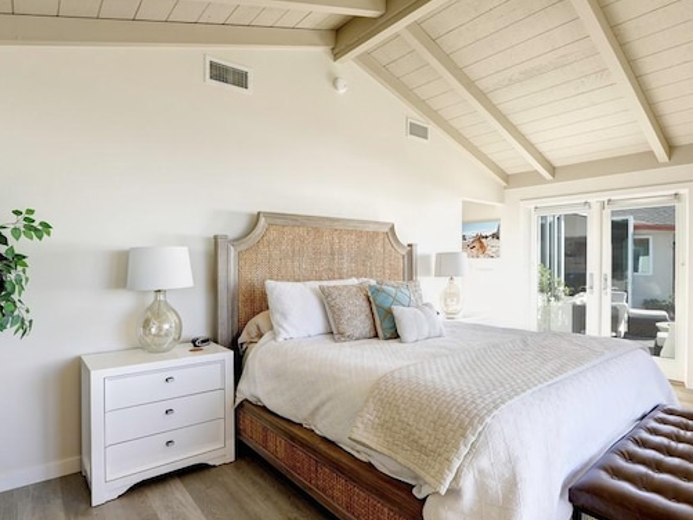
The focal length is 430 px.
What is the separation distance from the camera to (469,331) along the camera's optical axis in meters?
3.00

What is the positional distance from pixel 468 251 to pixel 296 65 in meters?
3.07

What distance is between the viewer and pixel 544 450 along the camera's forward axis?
1428 mm

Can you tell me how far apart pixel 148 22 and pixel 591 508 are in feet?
11.0

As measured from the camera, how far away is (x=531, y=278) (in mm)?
5302

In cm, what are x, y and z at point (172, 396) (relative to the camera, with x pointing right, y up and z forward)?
(-95, -75, 246)

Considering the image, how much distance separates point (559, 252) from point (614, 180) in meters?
1.11

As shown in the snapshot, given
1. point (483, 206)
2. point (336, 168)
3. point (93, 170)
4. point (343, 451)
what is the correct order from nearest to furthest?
point (343, 451)
point (93, 170)
point (336, 168)
point (483, 206)

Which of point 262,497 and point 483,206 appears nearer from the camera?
point 262,497

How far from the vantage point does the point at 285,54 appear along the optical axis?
11.3 feet

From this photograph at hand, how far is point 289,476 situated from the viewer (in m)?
2.24

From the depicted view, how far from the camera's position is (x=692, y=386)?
12.4ft

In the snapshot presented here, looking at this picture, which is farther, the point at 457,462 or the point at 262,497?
the point at 262,497

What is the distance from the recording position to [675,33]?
2689 mm

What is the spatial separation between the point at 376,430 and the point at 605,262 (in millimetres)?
4131

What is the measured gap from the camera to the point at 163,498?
2.29m

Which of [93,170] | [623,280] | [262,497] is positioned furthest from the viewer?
[623,280]

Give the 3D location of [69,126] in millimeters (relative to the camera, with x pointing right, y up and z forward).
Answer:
(-1569, 762, 2595)

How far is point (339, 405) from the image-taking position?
1939 millimetres

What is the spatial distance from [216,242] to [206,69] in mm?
1198

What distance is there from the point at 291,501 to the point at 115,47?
2790mm

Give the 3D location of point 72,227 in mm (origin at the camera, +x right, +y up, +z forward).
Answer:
(-1554, 185, 2597)

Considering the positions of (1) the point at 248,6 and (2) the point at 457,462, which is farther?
(1) the point at 248,6
